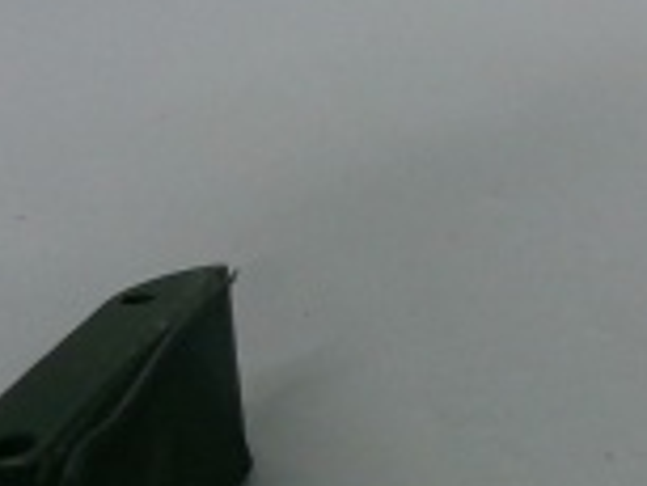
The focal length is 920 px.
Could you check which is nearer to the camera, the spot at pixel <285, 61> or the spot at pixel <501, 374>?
The spot at pixel <501, 374>, I think.
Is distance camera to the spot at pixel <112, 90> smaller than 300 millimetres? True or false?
True
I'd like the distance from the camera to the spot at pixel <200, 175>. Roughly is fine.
Close to 129 millimetres.
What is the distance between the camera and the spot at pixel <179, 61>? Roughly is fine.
140 millimetres, roughly.
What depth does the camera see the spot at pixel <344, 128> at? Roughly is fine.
Maybe 128 millimetres.
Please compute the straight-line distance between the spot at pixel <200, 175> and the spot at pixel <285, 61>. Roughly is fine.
roughly 21 millimetres
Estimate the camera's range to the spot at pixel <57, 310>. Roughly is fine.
123 millimetres from the camera.
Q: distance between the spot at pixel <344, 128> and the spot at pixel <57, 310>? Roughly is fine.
I'd say 43 millimetres.
